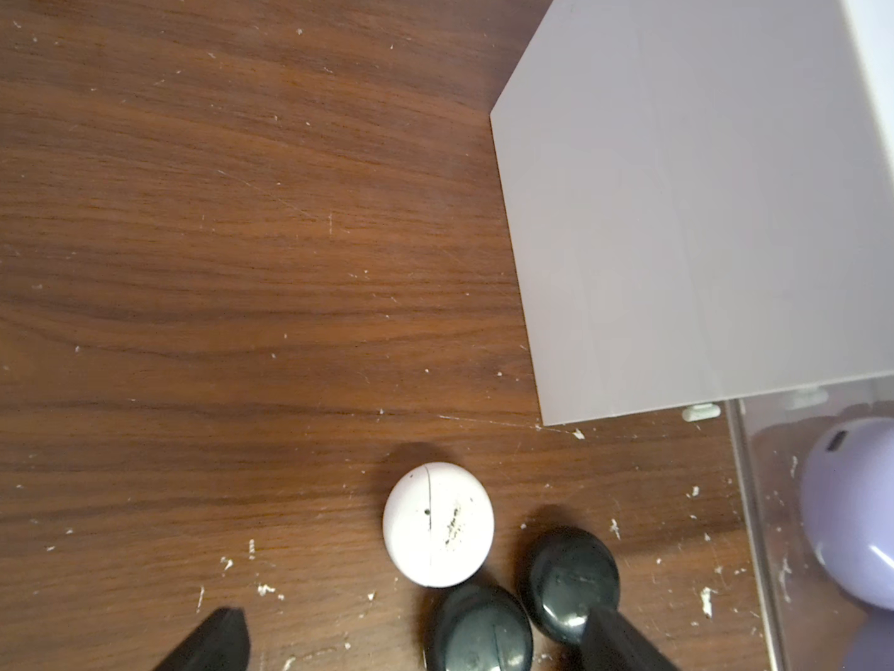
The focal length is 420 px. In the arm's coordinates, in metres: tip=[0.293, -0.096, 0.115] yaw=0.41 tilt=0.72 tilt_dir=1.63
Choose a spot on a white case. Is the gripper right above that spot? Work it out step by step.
White case: at (440, 532)
Spot straight below the gripper: (345, 538)
Gap right in the picture: about 0.037 m
Gap up in the picture: about 0.004 m
Picture right, in the arm's axes = (cos(yaw), sin(yaw)) = (cos(0.41), sin(0.41)) = (0.917, 0.399)
Picture up, in the arm's axes = (-sin(yaw), cos(yaw)) = (-0.399, 0.917)
Move = gap right * picture right + gap up * picture up = 0.037 * (0.917, 0.399) + 0.004 * (-0.399, 0.917) = (0.032, 0.018) m
Goal = tip + move = (0.293, -0.096) + (0.032, 0.018) = (0.325, -0.078) m
Length of the move = sqrt(0.032^2 + 0.018^2) = 0.037 m
Lined up (within 0.02 m)? 0.037 >= 0.02, so no
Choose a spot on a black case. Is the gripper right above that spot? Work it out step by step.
Black case: at (480, 648)
Spot straight below the gripper: (345, 538)
Gap right in the picture: about 0.053 m
Gap up in the picture: about -0.039 m
Picture right, in the arm's axes = (cos(yaw), sin(yaw)) = (cos(0.41), sin(0.41)) = (0.917, 0.399)
Picture up, in the arm's axes = (-sin(yaw), cos(yaw)) = (-0.399, 0.917)
Move = gap right * picture right + gap up * picture up = 0.053 * (0.917, 0.399) + (-0.039) * (-0.399, 0.917) = (0.064, -0.015) m
Goal = tip + move = (0.293, -0.096) + (0.064, -0.015) = (0.357, -0.111) m
Length of the move = sqrt(0.064^2 + (-0.015)^2) = 0.066 m
Lined up (within 0.02 m)? 0.066 >= 0.02, so no
